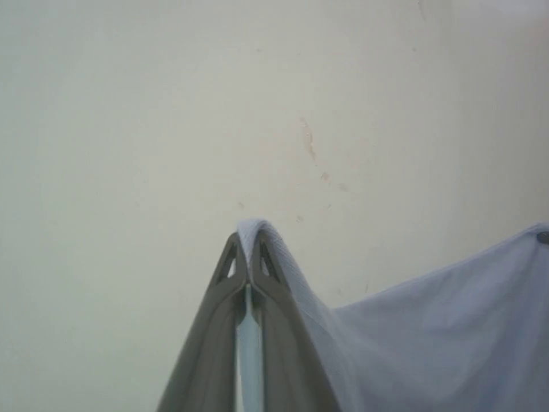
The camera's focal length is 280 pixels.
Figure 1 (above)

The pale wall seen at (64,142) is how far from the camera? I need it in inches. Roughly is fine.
From the viewpoint of this photo, the pale wall seen at (64,142) is 19 inches away.
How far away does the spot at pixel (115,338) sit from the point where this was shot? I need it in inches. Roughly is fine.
Judging by eye, the spot at pixel (115,338) is 20 inches from the camera.
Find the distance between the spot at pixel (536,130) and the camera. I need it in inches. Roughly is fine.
From the lens, the spot at pixel (536,130) is about 25 inches away.
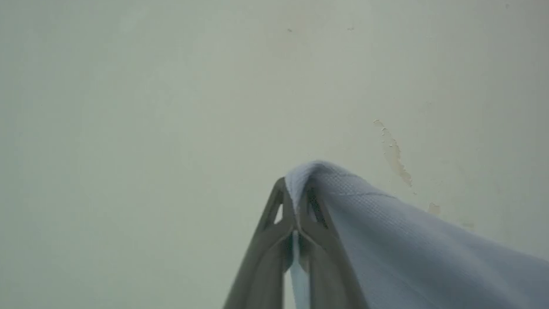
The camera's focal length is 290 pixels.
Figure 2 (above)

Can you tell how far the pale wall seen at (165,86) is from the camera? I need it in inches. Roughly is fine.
The estimated depth of the pale wall seen at (165,86) from the camera is 13 inches.
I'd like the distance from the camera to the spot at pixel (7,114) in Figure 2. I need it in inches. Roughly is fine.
Measured from the camera, the spot at pixel (7,114) in Figure 2 is 12 inches away.
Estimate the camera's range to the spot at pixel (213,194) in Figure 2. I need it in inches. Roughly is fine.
The camera sees the spot at pixel (213,194) in Figure 2 at a depth of 12 inches.
